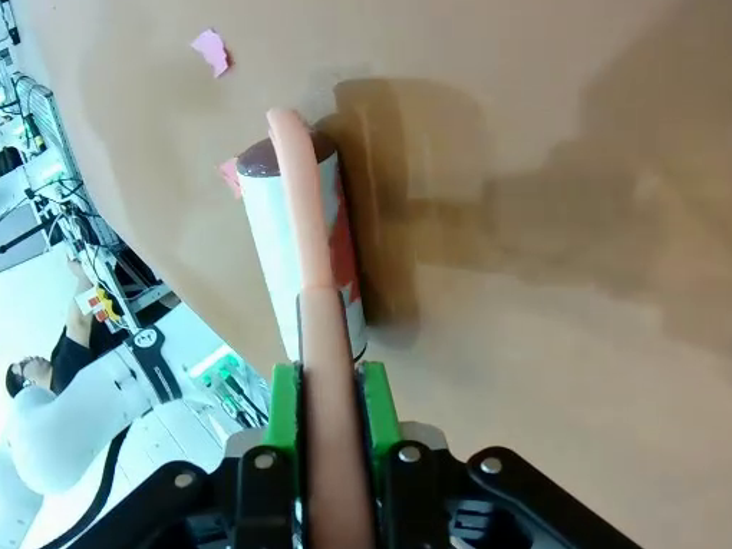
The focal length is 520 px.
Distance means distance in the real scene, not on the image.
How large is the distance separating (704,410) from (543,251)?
73 mm

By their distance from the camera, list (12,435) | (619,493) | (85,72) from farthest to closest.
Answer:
(12,435)
(85,72)
(619,493)

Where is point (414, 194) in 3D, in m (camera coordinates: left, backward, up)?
(-0.018, -0.192, 0.030)

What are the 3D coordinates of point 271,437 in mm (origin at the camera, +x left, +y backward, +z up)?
(24, -130, -43)

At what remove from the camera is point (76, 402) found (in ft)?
2.121

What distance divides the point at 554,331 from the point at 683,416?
5.3 cm

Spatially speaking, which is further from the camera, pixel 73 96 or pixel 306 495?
pixel 73 96

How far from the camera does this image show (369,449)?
137 millimetres

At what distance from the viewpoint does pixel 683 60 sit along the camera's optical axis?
0.315 feet

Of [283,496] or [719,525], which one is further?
[719,525]

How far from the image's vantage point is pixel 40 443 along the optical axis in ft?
1.939

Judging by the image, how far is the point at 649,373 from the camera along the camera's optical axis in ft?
0.471

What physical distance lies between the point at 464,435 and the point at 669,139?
0.578 feet

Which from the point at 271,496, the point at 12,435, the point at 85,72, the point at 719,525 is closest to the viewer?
the point at 271,496

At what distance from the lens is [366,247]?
0.232 metres

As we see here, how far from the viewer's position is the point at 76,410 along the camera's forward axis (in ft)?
2.097

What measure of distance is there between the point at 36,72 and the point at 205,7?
173.6 cm

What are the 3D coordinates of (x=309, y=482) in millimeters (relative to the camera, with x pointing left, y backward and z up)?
(14, -129, -55)

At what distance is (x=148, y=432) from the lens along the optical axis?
2.657 m

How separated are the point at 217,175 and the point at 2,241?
2.302 meters

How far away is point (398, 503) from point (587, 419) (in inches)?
3.91

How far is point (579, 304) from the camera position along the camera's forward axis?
0.155 metres

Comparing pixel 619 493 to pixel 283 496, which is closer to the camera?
pixel 283 496
